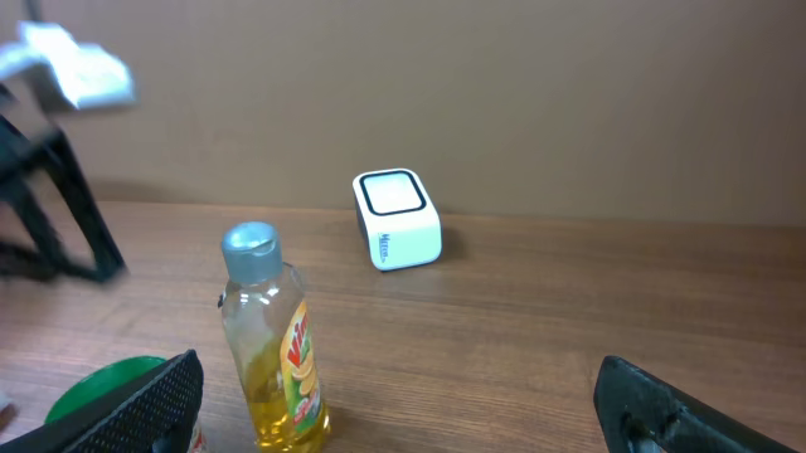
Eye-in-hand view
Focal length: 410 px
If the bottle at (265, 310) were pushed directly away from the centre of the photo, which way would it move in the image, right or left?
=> left
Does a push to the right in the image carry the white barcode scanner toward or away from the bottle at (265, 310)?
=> away from
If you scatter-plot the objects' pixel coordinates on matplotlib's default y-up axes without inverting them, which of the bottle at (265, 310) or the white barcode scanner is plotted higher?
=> the bottle
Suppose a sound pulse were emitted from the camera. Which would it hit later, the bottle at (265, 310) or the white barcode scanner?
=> the white barcode scanner
